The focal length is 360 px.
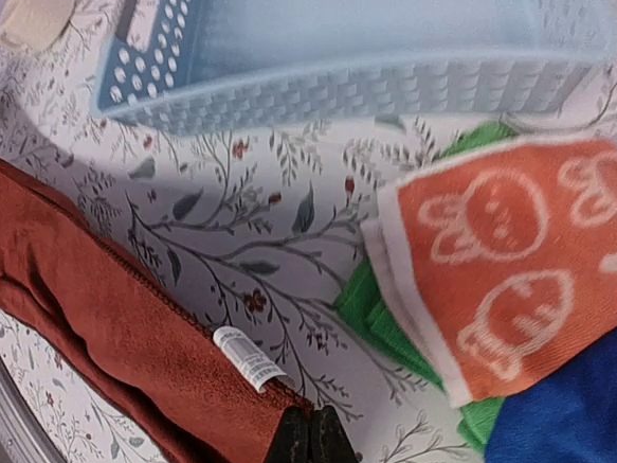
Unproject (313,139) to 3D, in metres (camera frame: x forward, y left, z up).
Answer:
(0.230, -0.003, 0.060)

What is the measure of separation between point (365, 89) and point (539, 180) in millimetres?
100

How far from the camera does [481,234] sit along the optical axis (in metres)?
0.163

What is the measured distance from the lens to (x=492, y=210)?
16.5 centimetres

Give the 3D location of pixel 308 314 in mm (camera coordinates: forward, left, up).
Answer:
(220, 0, -51)

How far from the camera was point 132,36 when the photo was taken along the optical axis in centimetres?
31.2

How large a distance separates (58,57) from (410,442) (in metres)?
0.574

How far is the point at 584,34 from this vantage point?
12.1 cm

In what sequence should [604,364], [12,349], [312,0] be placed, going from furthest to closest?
[12,349] → [312,0] → [604,364]

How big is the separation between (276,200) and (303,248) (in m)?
0.036

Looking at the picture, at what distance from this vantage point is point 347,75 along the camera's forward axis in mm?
151

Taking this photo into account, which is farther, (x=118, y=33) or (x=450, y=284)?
(x=118, y=33)

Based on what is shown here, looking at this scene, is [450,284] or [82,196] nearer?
[450,284]

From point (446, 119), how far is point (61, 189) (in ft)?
1.218

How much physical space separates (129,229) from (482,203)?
264mm

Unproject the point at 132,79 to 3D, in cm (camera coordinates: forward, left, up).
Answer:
(21.5, 12.2, 10.6)

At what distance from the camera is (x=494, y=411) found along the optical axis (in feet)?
0.469

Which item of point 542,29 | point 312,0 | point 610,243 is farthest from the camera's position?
point 312,0

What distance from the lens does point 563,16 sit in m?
0.144

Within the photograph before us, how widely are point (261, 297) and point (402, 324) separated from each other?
3.71 inches

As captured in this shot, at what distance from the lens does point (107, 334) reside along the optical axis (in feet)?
0.668

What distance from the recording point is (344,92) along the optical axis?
0.173m

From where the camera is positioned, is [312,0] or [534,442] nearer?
[534,442]
